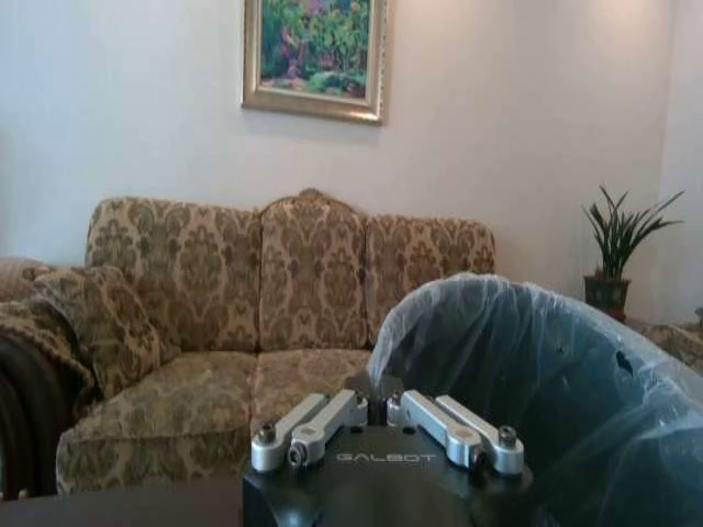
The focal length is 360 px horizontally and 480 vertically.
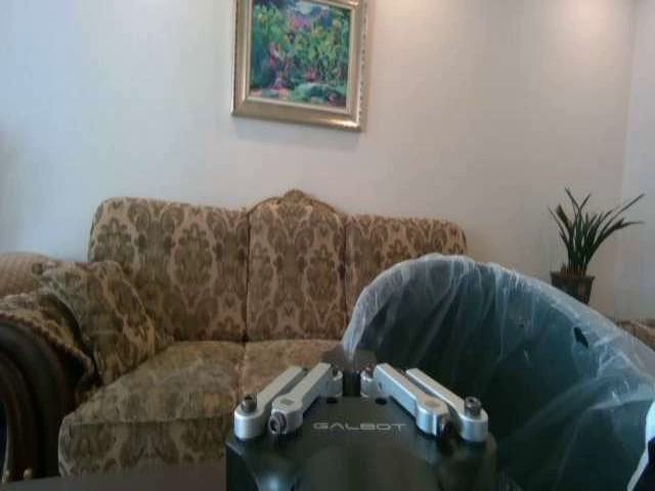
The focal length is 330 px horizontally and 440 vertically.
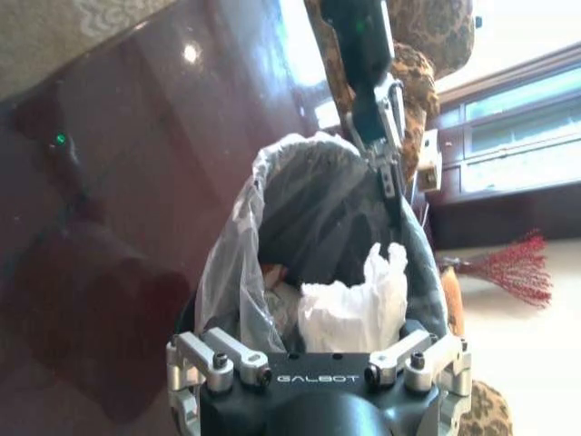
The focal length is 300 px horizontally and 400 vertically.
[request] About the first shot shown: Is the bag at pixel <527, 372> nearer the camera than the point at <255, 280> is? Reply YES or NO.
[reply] YES
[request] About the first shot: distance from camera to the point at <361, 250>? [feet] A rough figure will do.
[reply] 6 ft
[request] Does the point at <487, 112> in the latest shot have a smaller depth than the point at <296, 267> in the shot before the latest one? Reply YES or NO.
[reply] NO
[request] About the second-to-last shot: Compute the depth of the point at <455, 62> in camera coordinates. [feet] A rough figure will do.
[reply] 8 ft
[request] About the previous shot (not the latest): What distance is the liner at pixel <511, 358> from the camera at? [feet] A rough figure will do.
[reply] 1 ft
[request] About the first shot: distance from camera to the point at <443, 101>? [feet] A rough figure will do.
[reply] 7 ft
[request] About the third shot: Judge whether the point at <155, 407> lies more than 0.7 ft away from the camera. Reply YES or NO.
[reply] YES
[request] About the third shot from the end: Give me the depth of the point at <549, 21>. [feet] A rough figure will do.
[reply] 8 ft
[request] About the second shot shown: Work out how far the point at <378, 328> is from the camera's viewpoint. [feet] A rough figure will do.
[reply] 1 ft
